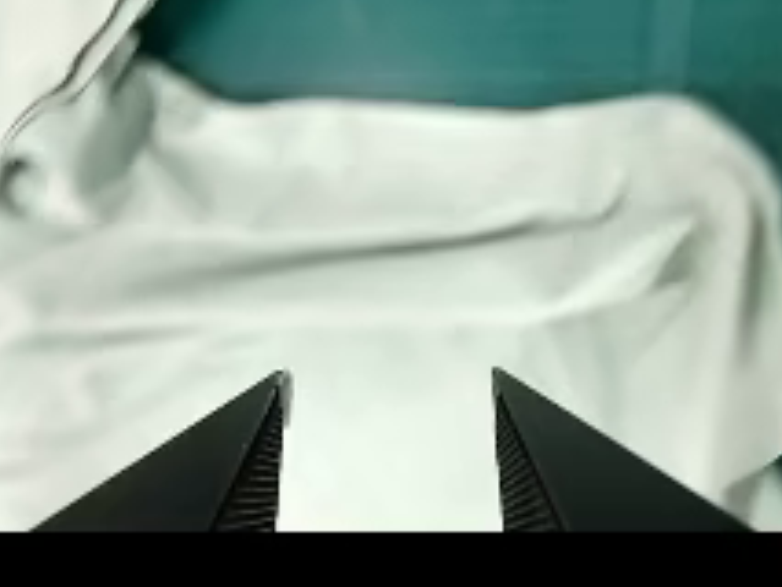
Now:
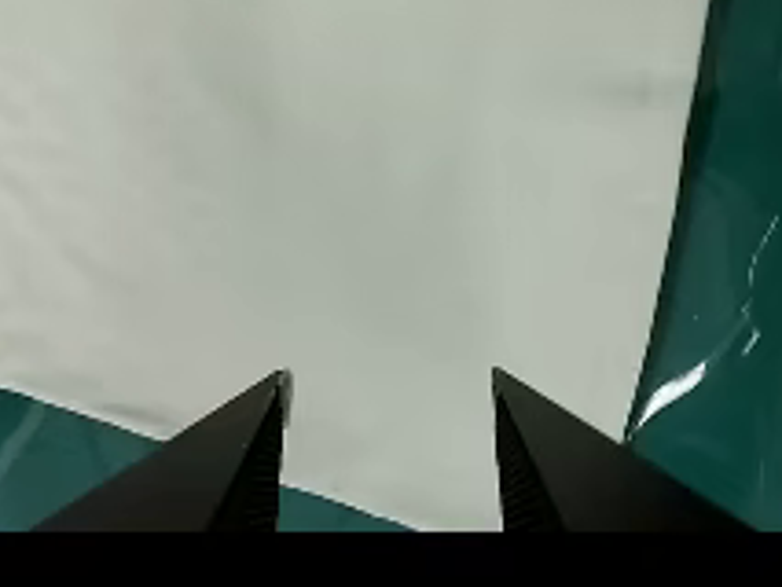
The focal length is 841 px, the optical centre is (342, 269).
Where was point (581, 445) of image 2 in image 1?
on the gripper
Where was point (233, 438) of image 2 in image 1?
on the gripper
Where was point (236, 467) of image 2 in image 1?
on the gripper
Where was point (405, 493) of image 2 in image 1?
out of view
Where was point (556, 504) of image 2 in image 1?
on the gripper
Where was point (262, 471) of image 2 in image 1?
on the gripper
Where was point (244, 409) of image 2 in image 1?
on the gripper
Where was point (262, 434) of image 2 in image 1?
on the gripper
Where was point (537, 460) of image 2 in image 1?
on the gripper
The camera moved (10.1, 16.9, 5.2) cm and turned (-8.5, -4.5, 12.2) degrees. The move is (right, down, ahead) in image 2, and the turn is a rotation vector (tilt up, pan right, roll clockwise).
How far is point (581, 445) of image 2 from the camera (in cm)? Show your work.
In image 1: it moves with the camera, so can't triangulate
Depth ~ 13.2 cm
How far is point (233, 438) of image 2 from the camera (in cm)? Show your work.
In image 1: it moves with the camera, so can't triangulate
Depth ~ 13.3 cm
